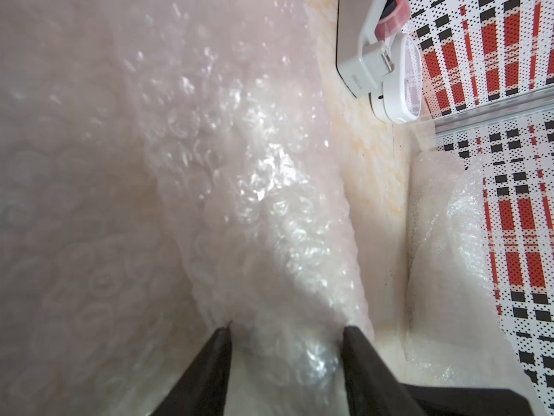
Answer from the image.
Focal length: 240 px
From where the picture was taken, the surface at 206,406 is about 0.07 metres away.
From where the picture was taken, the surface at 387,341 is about 0.28 metres away.
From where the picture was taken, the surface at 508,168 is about 0.58 metres away.
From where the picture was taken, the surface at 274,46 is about 0.08 metres away.
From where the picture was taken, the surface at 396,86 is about 0.28 metres away.
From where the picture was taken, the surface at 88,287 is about 0.09 metres away.
